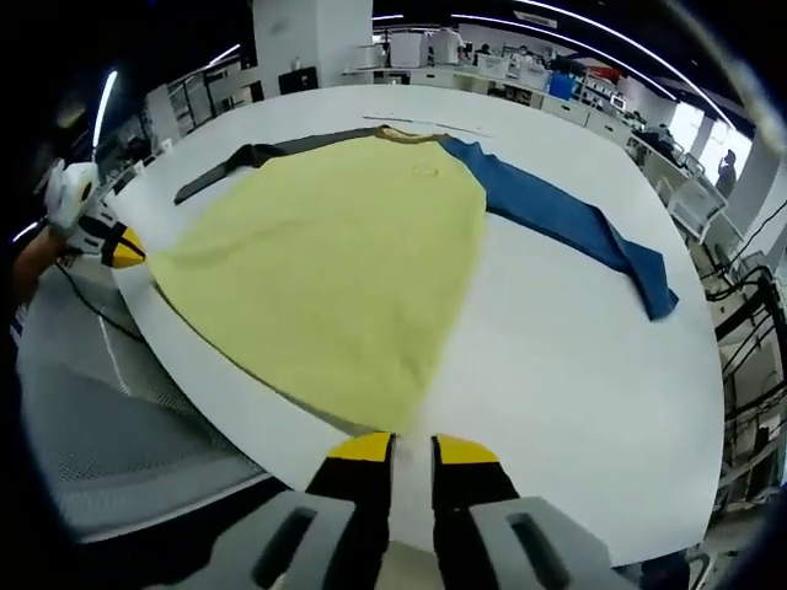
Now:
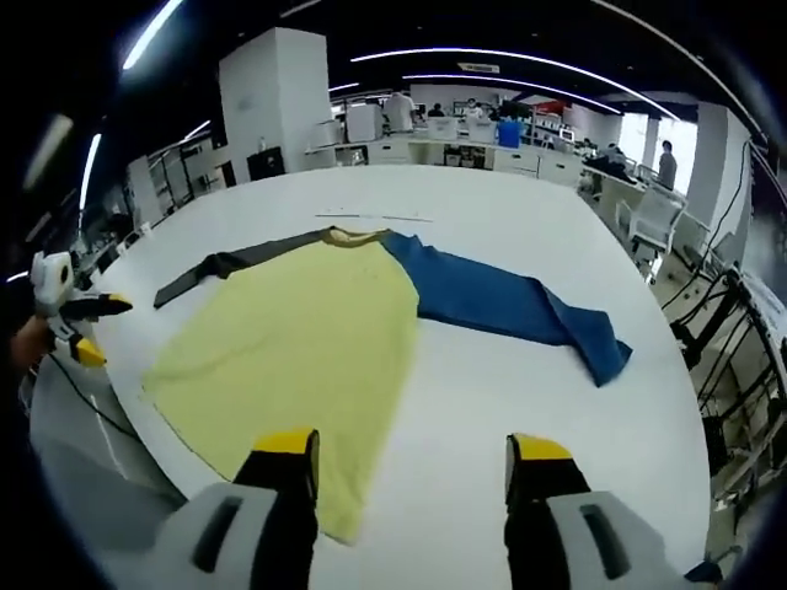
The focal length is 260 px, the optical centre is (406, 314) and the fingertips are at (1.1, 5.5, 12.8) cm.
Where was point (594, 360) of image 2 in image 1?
[650, 293]
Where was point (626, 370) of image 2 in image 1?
[673, 315]
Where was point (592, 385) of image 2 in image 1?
[645, 317]
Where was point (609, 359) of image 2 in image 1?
[661, 297]
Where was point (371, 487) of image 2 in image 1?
[436, 371]
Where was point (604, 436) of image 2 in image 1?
[653, 370]
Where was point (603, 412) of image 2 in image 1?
[653, 346]
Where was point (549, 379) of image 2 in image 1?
[607, 302]
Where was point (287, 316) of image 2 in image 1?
[336, 194]
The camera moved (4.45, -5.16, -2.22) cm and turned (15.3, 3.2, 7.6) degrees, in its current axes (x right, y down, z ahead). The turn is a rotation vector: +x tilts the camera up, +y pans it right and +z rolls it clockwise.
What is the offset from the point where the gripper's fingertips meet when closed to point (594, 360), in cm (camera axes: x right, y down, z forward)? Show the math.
Same point in image 1: (650, 293)
Lens distortion: too large to triangulate
Depth ≈ 22.4 cm
Right of the camera ≈ 20.4 cm
Down from the camera ≈ 4.9 cm
From the fingertips = (right, down, depth) − fingertips = (20.4, 4.9, 22.4) − (1.1, 5.5, 12.8) = (19.3, -0.6, 9.6) cm
Between the fingers? no
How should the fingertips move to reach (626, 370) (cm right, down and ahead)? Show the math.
Same point in image 1: (673, 315)
Lens distortion: too large to triangulate
Depth ≈ 21.5 cm
Right of the camera ≈ 25.5 cm
Down from the camera ≈ 6.5 cm
From the fingertips = (right, down, depth) − fingertips = (25.5, 6.5, 21.5) − (1.1, 5.5, 12.8) = (24.4, 1.0, 8.7) cm
Between the fingers? no
